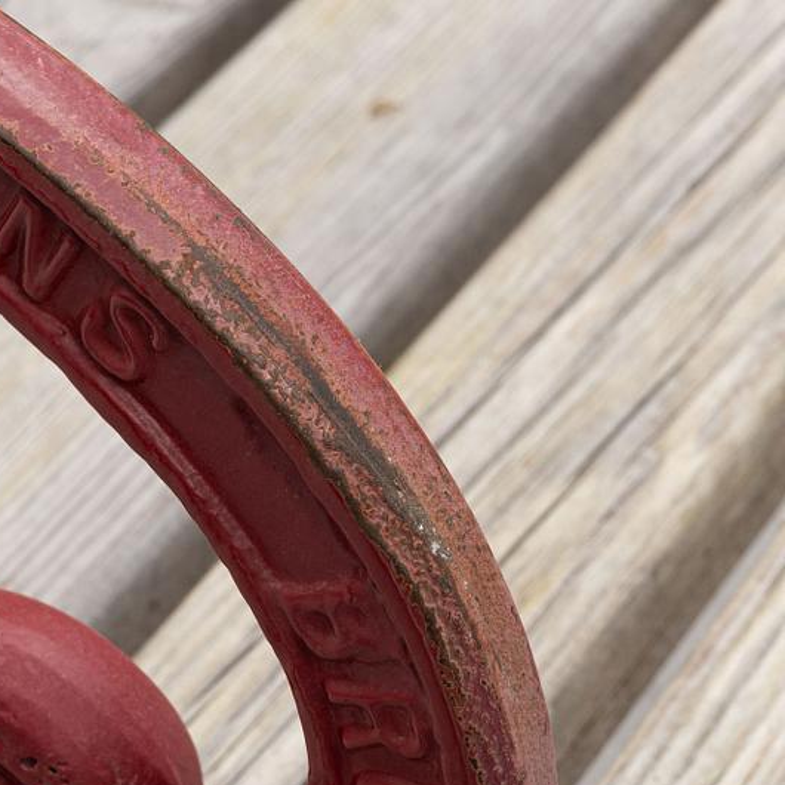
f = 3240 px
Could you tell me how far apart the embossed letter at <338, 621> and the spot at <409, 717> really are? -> 20 millimetres.
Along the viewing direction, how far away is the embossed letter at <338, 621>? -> 518 millimetres.
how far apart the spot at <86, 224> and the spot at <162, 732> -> 105 millimetres.
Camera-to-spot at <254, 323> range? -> 500 millimetres.
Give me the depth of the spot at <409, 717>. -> 522 millimetres.
